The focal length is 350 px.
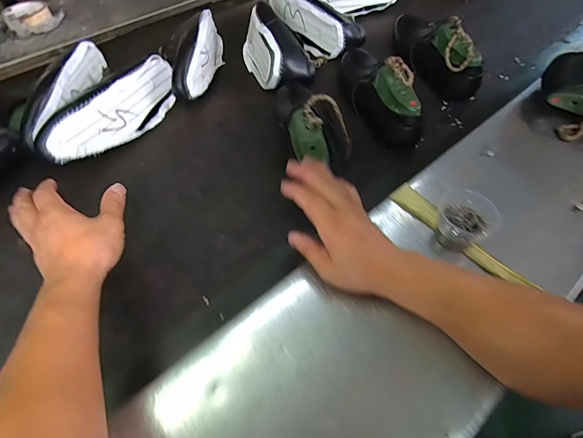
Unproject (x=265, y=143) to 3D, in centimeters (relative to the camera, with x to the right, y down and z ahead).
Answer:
(-4.2, -12.5, 57.3)

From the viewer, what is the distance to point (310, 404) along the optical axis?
12.87 inches

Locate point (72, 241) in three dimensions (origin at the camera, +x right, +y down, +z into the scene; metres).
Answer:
(-0.204, 0.021, 0.328)

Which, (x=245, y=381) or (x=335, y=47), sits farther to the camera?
(x=335, y=47)

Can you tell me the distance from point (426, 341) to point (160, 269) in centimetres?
32.2

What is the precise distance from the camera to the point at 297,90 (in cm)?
61.4

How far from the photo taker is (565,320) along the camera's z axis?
293 millimetres

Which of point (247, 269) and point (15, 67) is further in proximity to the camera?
point (15, 67)

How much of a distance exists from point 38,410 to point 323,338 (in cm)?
23.4

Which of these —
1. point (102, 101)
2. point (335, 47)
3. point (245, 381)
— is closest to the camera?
point (245, 381)

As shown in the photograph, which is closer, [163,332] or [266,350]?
[266,350]

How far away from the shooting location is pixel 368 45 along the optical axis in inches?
31.64

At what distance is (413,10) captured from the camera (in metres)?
1.060

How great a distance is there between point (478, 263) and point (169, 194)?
419mm

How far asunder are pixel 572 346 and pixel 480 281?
0.082m

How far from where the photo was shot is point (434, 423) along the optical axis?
316mm

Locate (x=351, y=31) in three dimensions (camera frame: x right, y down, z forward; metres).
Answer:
(0.121, -0.379, 0.696)

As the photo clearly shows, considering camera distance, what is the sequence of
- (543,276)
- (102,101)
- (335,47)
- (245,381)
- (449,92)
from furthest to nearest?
(335,47) > (449,92) > (102,101) > (543,276) > (245,381)

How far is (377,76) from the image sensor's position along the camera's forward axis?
556 mm

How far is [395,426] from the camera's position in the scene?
0.318m

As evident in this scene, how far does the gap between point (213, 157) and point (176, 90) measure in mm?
148

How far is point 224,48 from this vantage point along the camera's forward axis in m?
0.738

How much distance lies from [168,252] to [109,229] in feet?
0.370
